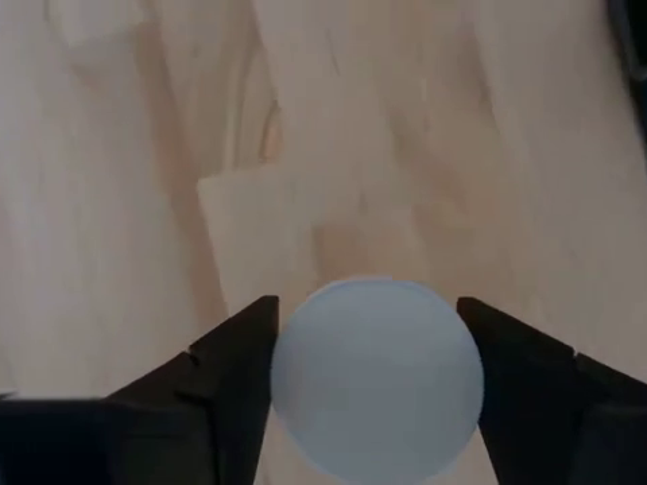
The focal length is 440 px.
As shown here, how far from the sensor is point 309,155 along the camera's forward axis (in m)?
0.200

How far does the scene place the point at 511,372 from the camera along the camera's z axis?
76 millimetres

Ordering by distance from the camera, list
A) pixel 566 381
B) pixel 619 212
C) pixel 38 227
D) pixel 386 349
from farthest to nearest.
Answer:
pixel 38 227 → pixel 619 212 → pixel 386 349 → pixel 566 381

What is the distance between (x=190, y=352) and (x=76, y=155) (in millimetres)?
175

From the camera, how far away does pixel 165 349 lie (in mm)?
205

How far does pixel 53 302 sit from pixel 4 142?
0.082m

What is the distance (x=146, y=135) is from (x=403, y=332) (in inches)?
6.61

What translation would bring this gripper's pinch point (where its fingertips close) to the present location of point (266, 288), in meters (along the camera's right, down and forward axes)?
(-0.038, 0.001, 0.092)

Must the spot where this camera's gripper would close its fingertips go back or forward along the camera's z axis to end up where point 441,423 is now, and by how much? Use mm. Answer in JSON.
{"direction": "back", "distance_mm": 20}

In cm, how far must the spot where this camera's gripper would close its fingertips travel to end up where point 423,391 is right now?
2.4

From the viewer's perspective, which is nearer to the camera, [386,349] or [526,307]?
[386,349]

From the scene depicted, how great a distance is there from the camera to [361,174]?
19.8 centimetres

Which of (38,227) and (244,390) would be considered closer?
(244,390)

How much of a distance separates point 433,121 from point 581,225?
80mm

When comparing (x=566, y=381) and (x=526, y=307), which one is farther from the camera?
(x=526, y=307)

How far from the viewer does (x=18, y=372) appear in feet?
0.690

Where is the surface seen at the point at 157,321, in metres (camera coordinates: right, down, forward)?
(-0.078, 0.037, 0.205)

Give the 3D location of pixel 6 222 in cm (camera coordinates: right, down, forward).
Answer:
(-15.4, -0.9, 21.2)

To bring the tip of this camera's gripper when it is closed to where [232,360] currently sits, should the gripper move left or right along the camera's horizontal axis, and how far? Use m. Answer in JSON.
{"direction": "left", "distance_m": 0.027}

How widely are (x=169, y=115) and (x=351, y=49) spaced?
0.090 m

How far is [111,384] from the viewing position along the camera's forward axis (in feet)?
0.678

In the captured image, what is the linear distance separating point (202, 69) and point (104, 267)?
0.342 ft

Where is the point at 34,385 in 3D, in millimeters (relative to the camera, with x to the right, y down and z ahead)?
(-139, 69, 210)

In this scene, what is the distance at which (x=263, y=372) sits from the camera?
0.090 m

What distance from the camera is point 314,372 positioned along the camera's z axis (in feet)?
0.302

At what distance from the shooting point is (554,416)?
6.4cm

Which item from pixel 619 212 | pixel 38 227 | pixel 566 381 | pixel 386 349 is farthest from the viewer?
pixel 38 227
